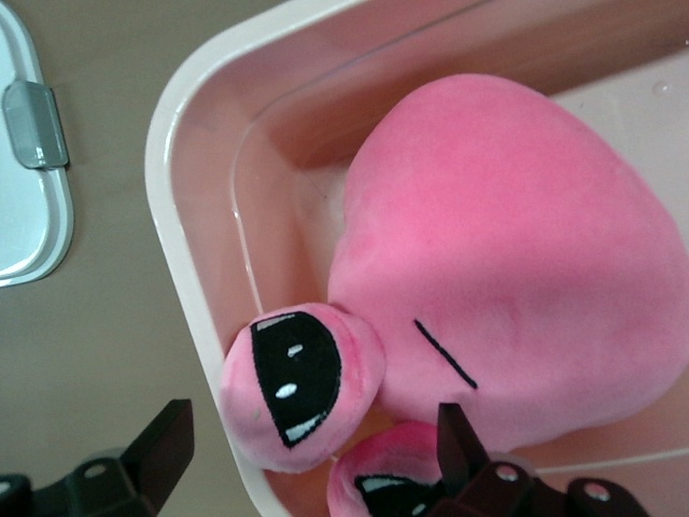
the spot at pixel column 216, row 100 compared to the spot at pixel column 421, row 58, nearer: spot at pixel column 216, row 100
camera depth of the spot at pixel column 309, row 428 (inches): 6
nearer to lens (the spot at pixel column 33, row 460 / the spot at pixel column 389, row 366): spot at pixel column 389, row 366
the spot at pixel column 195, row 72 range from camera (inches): 6
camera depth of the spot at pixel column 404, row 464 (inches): 6
